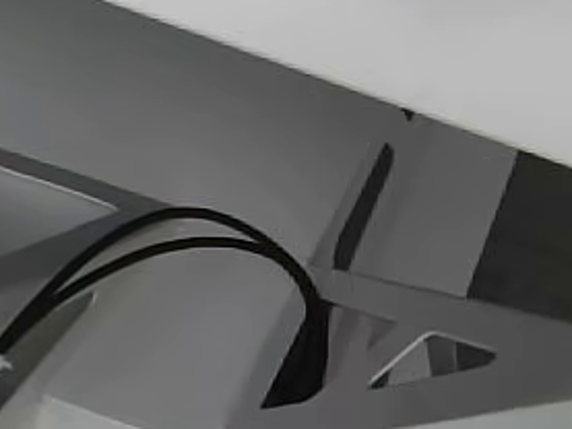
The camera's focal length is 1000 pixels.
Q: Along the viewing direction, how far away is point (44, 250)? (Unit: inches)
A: 15.5 in
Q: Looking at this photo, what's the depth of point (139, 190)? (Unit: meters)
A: 0.511 m
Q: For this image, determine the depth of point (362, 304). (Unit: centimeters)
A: 42.8 cm
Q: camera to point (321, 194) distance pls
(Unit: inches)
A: 21.2 in
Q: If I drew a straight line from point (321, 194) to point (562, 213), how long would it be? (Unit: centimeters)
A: 66.4 cm
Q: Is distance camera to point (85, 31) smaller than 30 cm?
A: nope
